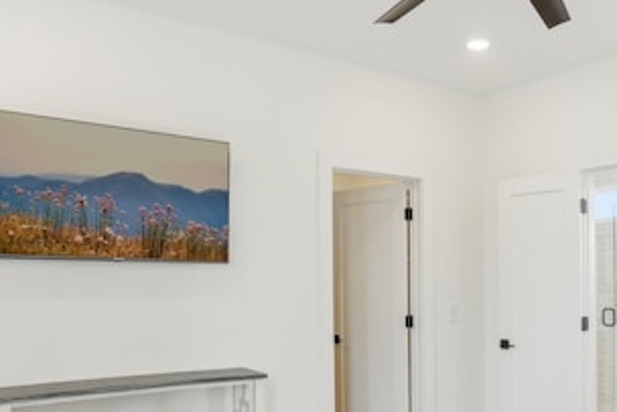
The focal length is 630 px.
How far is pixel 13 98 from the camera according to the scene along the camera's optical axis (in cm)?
312

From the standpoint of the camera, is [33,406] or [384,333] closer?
[33,406]

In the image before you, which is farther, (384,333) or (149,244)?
(384,333)

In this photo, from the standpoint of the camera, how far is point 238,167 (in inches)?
143

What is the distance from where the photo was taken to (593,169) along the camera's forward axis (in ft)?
12.6

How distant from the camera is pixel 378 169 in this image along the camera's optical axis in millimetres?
4144

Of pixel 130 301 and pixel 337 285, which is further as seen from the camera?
pixel 337 285

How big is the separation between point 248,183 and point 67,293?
3.63 feet

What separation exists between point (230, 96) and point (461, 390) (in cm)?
250

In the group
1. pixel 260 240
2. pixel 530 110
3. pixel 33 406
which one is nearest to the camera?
pixel 33 406

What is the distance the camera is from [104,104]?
10.9ft

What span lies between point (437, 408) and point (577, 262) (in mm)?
1364

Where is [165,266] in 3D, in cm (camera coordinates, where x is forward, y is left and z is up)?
(334, 72, -33)

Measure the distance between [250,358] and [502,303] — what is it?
1.84 meters

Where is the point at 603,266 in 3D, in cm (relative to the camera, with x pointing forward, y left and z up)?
(600, -297, -60)

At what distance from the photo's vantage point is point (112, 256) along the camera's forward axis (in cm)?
316

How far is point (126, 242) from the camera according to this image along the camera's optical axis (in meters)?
3.20

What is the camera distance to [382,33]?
364 centimetres

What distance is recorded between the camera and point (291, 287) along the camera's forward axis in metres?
3.72

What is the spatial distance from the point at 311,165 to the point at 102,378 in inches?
65.9

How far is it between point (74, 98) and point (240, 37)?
977mm

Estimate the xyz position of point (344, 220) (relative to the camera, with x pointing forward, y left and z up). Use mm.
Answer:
(4840, -285, -122)

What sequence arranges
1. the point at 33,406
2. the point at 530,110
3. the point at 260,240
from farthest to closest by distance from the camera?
the point at 530,110
the point at 260,240
the point at 33,406
